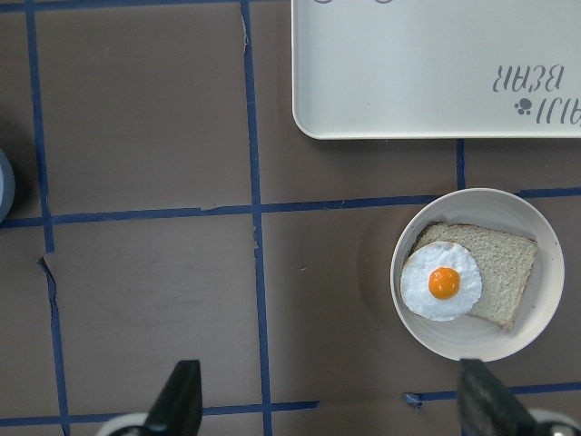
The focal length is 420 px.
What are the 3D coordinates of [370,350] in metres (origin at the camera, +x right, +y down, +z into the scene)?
(0.092, 0.160, 0.504)

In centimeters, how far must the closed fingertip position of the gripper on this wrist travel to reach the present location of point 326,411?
39.2

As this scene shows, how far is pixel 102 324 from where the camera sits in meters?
0.496

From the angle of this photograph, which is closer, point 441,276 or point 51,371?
point 441,276

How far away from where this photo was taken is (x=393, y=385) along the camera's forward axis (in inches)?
19.98

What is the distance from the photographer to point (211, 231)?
1.614 feet

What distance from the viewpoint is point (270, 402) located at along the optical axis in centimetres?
50.7

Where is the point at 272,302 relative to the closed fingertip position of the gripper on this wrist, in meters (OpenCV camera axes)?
(-0.038, 0.042, 0.338)

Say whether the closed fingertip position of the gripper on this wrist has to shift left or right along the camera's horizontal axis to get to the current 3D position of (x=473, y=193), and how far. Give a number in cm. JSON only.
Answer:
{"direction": "right", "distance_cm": 18.9}

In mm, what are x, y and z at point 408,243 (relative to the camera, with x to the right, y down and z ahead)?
(131, 31, 482)

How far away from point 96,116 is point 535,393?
619 mm

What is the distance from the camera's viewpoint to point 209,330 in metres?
0.500

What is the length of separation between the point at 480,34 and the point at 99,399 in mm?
620

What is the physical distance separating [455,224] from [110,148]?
0.406m

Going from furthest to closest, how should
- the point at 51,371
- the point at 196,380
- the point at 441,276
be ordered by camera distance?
the point at 51,371
the point at 441,276
the point at 196,380

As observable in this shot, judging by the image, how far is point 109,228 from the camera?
1.604ft

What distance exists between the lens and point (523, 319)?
0.495m

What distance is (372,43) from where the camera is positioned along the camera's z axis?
18.92 inches

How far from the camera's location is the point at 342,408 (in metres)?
0.508

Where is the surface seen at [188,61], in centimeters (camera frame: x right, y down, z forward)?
(-12.1, -17.8, 47.9)

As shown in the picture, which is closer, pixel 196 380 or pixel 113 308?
pixel 196 380

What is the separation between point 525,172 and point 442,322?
0.203 m

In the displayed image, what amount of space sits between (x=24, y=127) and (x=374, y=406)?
0.525 meters

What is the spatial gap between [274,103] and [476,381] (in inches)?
15.95

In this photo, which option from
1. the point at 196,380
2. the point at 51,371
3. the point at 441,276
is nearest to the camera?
the point at 196,380

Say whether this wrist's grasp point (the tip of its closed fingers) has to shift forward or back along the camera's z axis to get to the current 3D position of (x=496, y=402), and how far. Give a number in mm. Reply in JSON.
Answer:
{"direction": "back", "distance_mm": 42}

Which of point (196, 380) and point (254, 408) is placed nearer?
point (196, 380)
